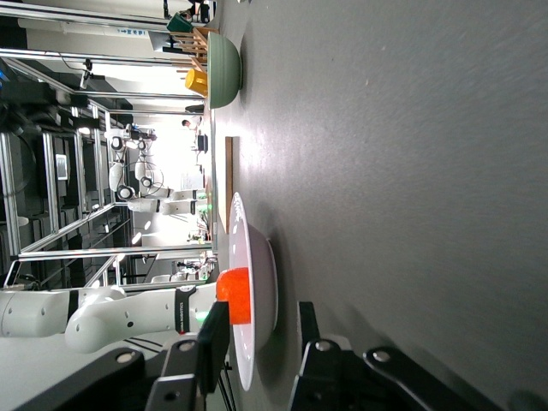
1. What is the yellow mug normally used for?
holding drinks
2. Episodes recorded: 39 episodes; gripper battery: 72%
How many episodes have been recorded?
39 episodes
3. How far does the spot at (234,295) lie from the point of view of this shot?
36.3 centimeters.
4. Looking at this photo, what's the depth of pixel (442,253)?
11.0 centimeters.
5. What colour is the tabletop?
grey
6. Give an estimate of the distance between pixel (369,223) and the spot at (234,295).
24.1 centimeters.
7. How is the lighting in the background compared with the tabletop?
Parts of the background are very bright and washed out, while the tabletop is darker.
